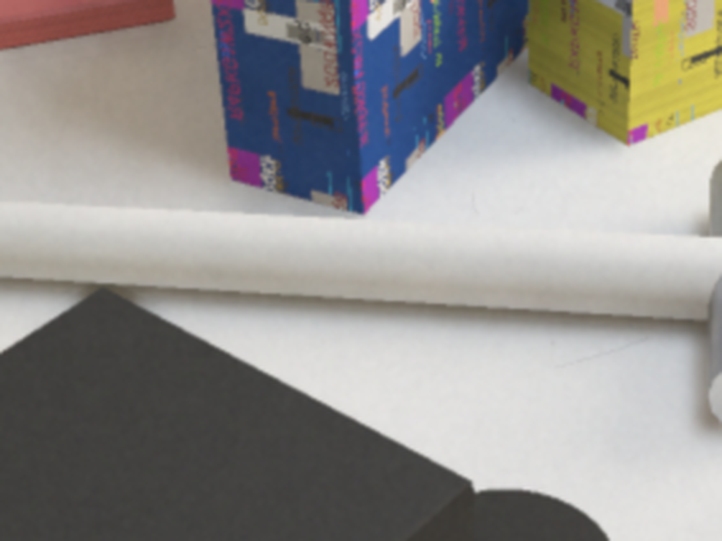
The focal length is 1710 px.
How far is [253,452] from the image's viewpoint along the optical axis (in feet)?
1.167

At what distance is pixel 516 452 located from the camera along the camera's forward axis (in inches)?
18.99

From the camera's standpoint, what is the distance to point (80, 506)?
345 millimetres

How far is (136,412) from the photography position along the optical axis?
36.8 cm

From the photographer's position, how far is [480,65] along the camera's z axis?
63.9cm

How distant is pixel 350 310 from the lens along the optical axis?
541 mm

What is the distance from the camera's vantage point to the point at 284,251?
53.2cm

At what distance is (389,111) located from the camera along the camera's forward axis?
58.0 centimetres
